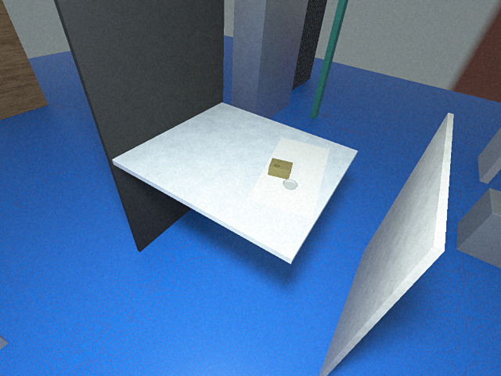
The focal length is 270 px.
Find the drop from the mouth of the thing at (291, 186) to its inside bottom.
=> 1 centimetre
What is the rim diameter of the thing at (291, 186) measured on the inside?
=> 6 centimetres
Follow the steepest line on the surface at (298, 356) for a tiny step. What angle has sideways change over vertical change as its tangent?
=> 90 degrees
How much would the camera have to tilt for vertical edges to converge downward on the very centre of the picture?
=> 49 degrees
